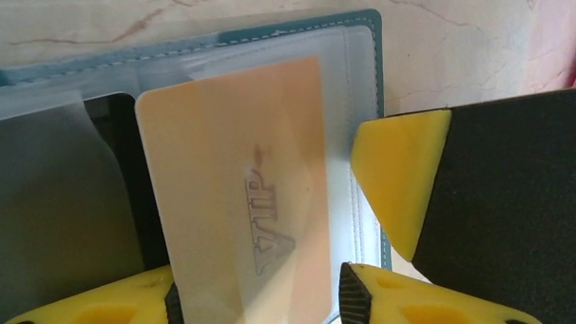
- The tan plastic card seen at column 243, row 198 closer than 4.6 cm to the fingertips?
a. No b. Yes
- b
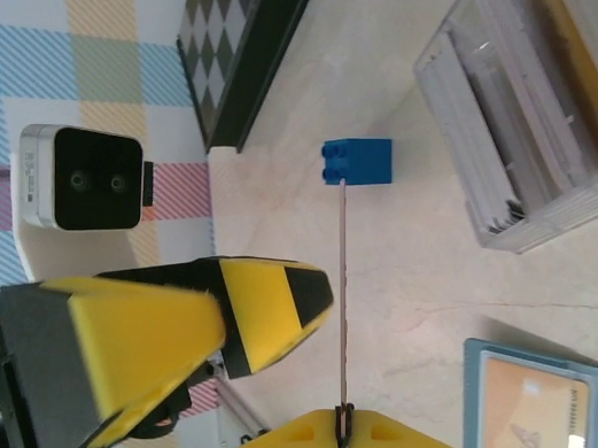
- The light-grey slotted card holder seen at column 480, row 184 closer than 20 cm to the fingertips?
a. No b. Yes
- b
